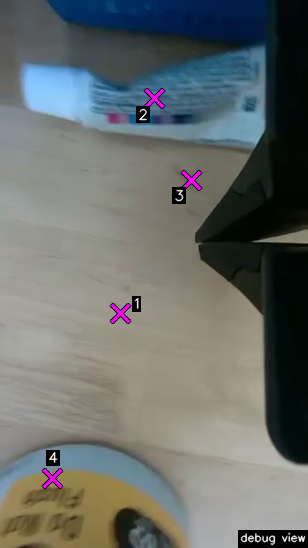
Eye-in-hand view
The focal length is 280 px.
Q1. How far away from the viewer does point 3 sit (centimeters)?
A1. approximately 11.7 centimeters

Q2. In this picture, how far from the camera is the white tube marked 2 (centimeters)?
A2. approximately 9.7 centimeters

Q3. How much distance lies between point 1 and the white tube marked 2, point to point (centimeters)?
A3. approximately 8.5 centimeters

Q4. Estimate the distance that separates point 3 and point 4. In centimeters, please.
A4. approximately 13.1 centimeters

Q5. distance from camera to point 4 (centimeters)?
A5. approximately 10.7 centimeters

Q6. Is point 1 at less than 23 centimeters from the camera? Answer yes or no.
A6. yes

